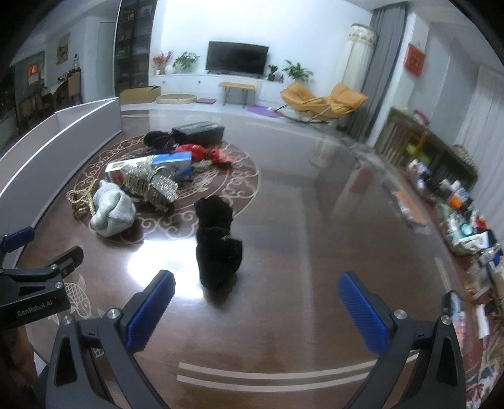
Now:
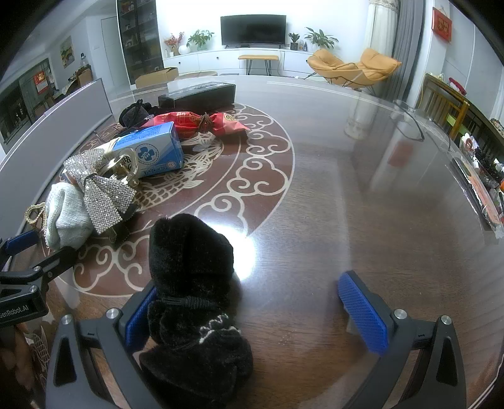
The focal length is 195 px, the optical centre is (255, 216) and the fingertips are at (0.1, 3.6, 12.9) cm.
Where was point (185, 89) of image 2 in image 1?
[190, 125]
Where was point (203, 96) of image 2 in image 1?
[206, 134]
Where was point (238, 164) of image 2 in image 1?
[228, 181]
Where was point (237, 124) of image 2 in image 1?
[227, 157]
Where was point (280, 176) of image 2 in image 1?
[250, 189]
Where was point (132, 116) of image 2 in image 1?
[160, 141]
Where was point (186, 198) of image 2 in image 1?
[199, 197]
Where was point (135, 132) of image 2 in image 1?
[167, 154]
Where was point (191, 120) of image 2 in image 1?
[200, 152]
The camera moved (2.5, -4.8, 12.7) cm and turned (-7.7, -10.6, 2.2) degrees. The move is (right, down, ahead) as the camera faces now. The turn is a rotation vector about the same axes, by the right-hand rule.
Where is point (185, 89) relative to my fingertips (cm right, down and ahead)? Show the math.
Match in image 1: (190, 125)
Lens distortion: too large to triangulate
Depth ~ 22.9 cm
Right of the camera ~ -10.3 cm
Down from the camera ~ -18.8 cm
From the fingertips = (right, down, depth) - fingertips = (-10.3, -18.8, 22.9) - (0.1, 3.6, 12.9) = (-10.4, -22.4, 10.0) cm
If I closed now, would that point be between the fingertips? no
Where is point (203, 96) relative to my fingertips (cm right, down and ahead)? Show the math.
Match in image 1: (206, 134)
Lens distortion: large, but it has little effect on this depth
With the camera's turn undone = (206, 134) rotated by (7.7, 10.6, -2.2) degrees = (237, 106)
Disparity in x = 237 - 203 = 34 px
Pixels from centre = 237 - 255 = -18 px
Depth = (focal length * move right - pixels from centre * move ahead) / disparity = (195 * 2.5 - (-18) * 12.7) / 34 = (487.5 - (-228.6)) / 34 = 716.1 / 34 = 21.1 cm
Right of the camera ~ -6.6 cm
Down from the camera ~ -15.6 cm
From the fingertips = (right, down, depth) - fingertips = (-6.6, -15.6, 21.1) - (0.1, 3.6, 12.9) = (-6.7, -19.2, 8.2) cm
If I closed now, would that point be between the fingertips? no
